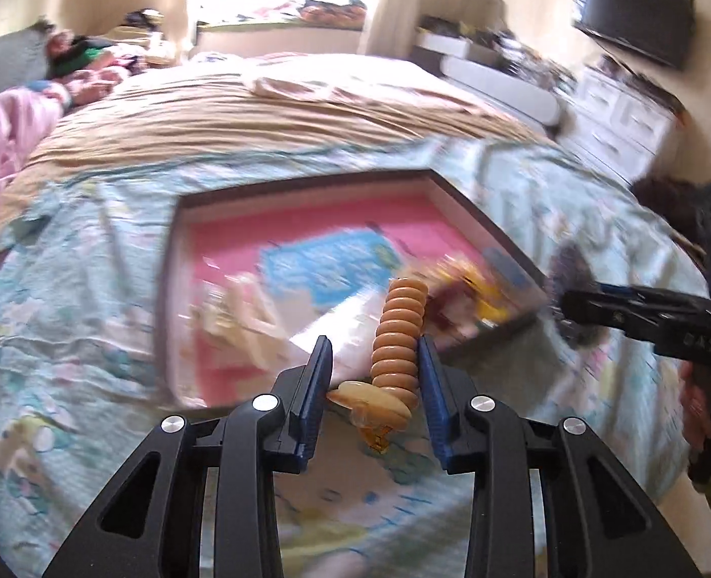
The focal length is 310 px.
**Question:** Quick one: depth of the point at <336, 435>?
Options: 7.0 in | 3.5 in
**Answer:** 7.0 in

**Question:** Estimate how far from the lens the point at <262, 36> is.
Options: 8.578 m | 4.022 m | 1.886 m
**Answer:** 1.886 m

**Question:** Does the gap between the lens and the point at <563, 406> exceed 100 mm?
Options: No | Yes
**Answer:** Yes

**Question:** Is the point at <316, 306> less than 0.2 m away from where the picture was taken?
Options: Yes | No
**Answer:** No

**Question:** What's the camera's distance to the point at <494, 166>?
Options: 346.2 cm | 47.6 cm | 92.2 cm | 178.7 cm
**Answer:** 47.6 cm

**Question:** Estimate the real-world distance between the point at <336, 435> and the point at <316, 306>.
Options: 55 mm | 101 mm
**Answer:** 101 mm

